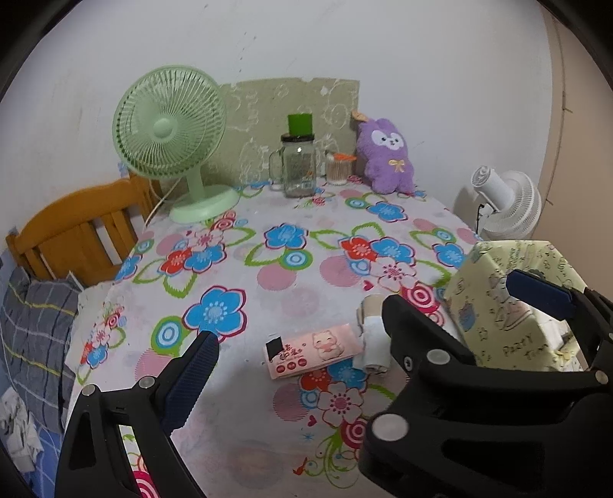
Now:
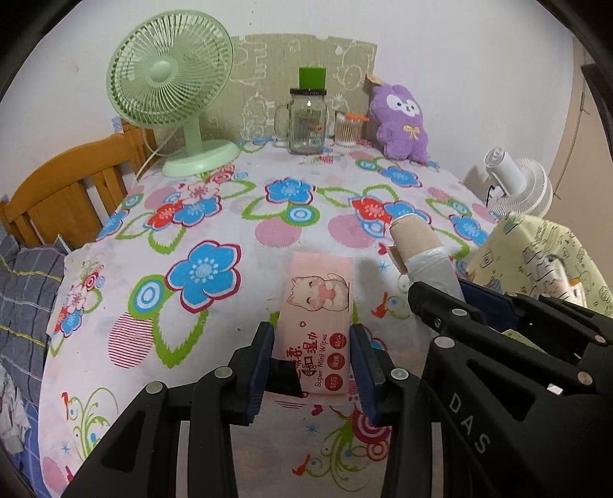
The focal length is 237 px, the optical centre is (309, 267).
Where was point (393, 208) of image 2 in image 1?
[379, 246]
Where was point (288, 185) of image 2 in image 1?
[284, 230]
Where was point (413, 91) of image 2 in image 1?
[396, 123]
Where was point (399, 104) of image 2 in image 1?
[383, 139]
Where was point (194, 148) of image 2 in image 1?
[197, 195]
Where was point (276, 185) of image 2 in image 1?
[273, 232]
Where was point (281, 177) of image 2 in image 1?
[278, 223]
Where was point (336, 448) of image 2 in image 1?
[328, 452]
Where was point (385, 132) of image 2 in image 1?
[372, 168]
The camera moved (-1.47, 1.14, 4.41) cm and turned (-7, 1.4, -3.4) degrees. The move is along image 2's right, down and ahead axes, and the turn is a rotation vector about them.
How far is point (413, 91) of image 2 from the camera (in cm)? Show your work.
In image 1: (396, 123)
Lens distortion: too large to triangulate
Depth by eye ~ 46.1 cm
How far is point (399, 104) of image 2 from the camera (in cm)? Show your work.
In image 1: (383, 139)
Lens distortion: too large to triangulate
Depth by eye ~ 41.7 cm
